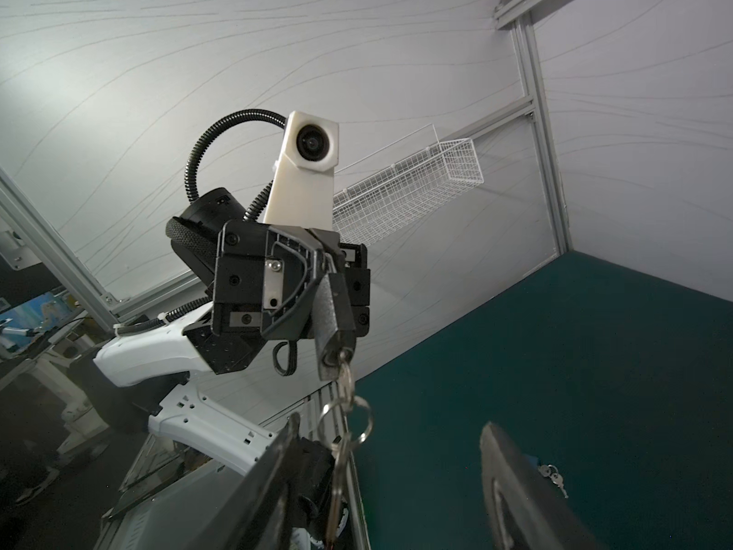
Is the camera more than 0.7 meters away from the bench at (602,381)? nope
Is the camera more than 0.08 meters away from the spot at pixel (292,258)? yep
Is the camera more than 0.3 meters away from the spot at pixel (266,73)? yep
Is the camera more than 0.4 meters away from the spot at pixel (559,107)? yep
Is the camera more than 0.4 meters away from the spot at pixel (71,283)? yep
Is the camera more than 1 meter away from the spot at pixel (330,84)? nope
